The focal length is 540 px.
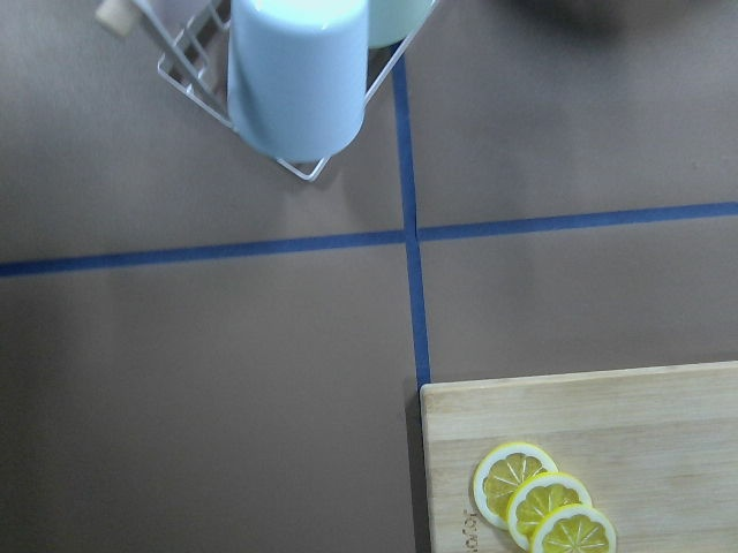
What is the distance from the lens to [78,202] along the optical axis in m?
0.382

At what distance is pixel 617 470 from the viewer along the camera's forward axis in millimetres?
366

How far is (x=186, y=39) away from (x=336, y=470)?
0.319 metres

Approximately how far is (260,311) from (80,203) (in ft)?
0.492

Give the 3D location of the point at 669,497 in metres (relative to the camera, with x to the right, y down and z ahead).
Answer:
(0.206, 0.149, 0.367)

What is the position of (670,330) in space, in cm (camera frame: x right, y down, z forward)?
(21.4, 3.6, 38.1)

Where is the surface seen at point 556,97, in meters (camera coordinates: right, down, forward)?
(0.134, -0.131, 0.384)

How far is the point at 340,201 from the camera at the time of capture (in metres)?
0.383

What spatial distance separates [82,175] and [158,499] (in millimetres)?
236

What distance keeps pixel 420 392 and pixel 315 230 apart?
13.5 centimetres

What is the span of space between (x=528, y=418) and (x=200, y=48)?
34.2cm

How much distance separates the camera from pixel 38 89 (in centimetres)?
38.4

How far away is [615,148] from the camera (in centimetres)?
38.3

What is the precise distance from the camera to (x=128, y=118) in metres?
0.383

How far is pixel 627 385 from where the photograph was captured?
1.204ft

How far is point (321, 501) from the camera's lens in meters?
0.378

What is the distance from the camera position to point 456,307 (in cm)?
38.2

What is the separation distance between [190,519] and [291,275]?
18.6 cm
